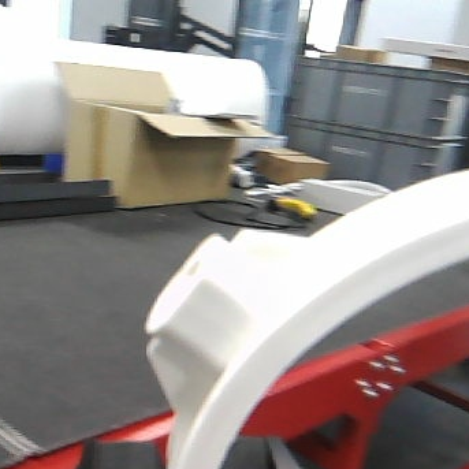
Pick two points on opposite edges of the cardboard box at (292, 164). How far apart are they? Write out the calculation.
Physical span ≈ 22.7 cm
Edge pixels: (257, 168), (325, 162)
Span in pixels = √((325 − 257)² + (168 − 162)²) = 68 px
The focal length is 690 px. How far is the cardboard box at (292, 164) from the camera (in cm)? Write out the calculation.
Depth = focal length × physical span ÷ span in pixels = 690 × 22.7 ÷ 68 = 230.3 cm
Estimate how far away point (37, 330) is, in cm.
101.3
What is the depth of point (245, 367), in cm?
9.9
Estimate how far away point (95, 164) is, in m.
1.786
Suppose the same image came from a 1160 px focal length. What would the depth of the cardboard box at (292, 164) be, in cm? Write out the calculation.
Depth = focal length × physical span ÷ span in pixels = 1160 × 22.7 ÷ 68 = 387.2 cm
